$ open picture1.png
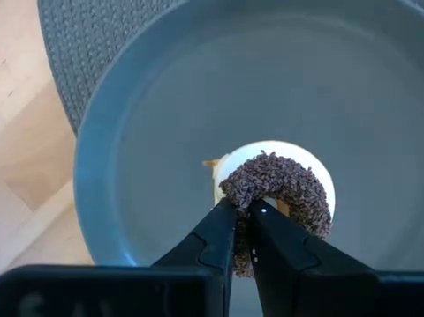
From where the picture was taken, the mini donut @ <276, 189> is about 4.2in away.
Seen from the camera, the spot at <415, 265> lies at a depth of 5.7in.
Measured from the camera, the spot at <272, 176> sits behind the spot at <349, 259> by 1.8in.
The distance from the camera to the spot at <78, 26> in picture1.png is 5.5in.
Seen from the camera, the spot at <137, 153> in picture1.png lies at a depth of 5.7in.
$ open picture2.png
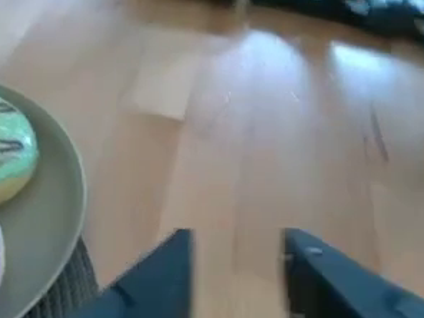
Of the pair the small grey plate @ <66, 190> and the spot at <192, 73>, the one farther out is the spot at <192, 73>.
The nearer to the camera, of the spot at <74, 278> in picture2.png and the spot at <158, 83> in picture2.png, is the spot at <74, 278> in picture2.png.
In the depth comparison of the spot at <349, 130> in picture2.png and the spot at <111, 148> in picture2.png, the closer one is the spot at <111, 148> in picture2.png.
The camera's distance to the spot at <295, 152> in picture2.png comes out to 13.8in.
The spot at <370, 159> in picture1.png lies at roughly 5.5in from the camera.
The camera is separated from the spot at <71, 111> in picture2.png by 13.0in.
